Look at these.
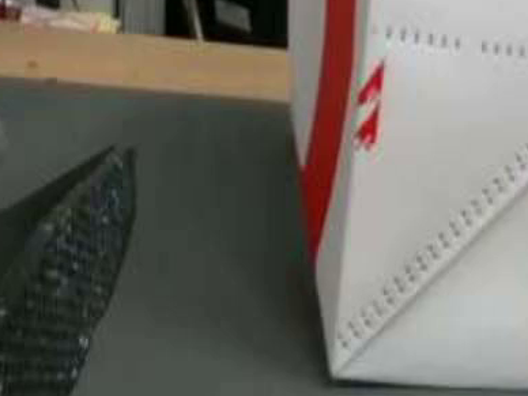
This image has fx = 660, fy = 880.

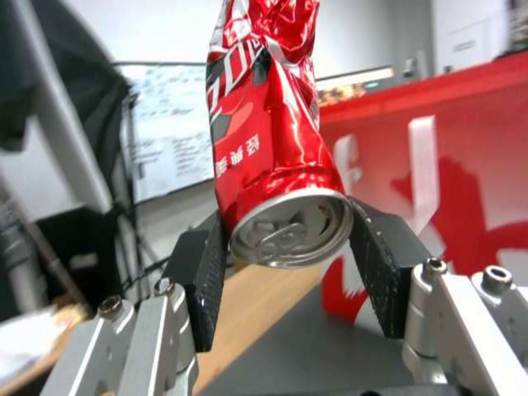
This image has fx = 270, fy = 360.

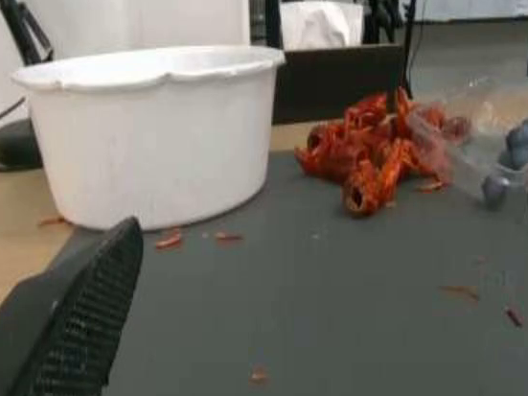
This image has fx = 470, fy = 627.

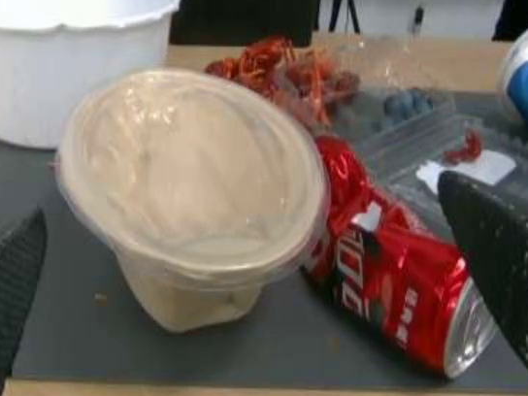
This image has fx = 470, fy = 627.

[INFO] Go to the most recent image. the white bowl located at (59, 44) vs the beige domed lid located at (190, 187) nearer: beige domed lid
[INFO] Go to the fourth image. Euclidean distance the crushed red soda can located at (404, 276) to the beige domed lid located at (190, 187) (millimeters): 124
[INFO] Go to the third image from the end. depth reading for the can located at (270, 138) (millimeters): 115
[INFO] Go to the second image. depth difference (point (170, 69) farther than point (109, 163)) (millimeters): 1396
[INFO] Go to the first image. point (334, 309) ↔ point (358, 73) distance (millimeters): 63
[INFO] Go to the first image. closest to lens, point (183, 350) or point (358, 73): point (358, 73)
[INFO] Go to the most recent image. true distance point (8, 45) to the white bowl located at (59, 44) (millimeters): 40
